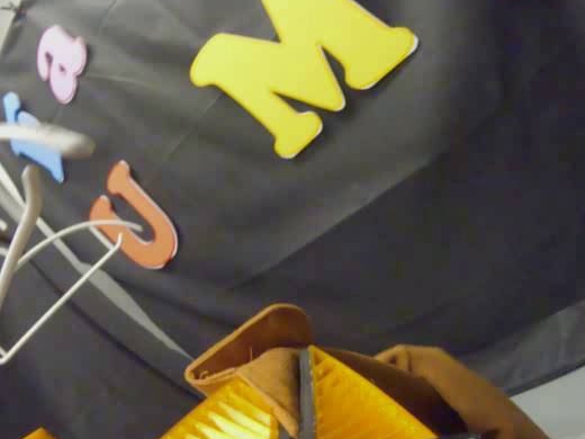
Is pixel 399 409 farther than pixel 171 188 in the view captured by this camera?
No

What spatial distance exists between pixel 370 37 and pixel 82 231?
3.372 ft

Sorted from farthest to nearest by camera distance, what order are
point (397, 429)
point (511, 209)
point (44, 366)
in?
point (44, 366), point (511, 209), point (397, 429)

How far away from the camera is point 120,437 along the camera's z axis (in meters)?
0.999

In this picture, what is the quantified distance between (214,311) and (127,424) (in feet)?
2.142

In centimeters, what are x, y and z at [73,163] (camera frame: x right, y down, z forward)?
(-63.6, -17.8, 90.4)

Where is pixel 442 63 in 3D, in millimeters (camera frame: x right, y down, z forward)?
(243, -282, 497)

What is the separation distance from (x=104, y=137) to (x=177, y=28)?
0.381 metres

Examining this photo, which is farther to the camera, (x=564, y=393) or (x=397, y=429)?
(x=564, y=393)

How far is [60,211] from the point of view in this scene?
1.025 metres

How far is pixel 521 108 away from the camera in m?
0.503

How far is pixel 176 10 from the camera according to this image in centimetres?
59.6

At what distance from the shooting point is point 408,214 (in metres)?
0.664

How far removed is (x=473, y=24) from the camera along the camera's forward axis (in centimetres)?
44.4

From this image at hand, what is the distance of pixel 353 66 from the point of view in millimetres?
546

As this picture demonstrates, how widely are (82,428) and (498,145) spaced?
1580 mm

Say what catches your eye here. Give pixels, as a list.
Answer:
- brown garment (468, 424)

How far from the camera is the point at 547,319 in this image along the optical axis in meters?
0.755
